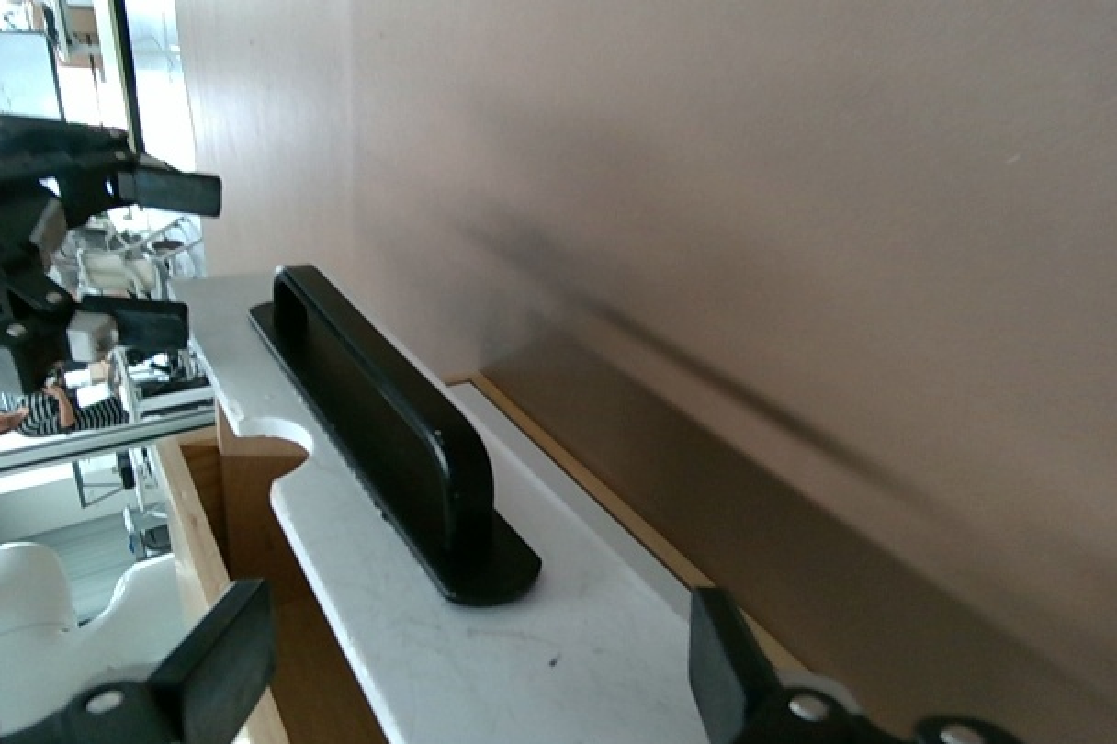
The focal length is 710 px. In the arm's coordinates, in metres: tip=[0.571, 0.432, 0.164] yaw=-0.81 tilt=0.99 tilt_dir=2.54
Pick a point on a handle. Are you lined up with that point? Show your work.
Handle: at (383, 430)
Where the gripper would land if it went straight down: (875, 432)
Offset right in the image ≈ -0.089 m
Offset up in the image ≈ 0.007 m
Image right, in the arm's axes = (cos(yaw), sin(yaw)) = (cos(-0.81), sin(-0.81)) = (0.689, -0.724)
Image up, in the arm's axes = (-sin(yaw), cos(yaw)) = (0.724, 0.689)
Move = offset right · image right + offset up · image up = -0.089 · (0.689, -0.724) + 0.007 · (0.724, 0.689) = (-0.056, 0.069) m
New position = tip + move = (0.571, 0.432) + (-0.056, 0.069) = (0.515, 0.501) m
Length of the move = √((-0.056)² + 0.069²) = 0.089 m
Lined up (within 0.02 m)? 0.089 ≥ 0.02, so no
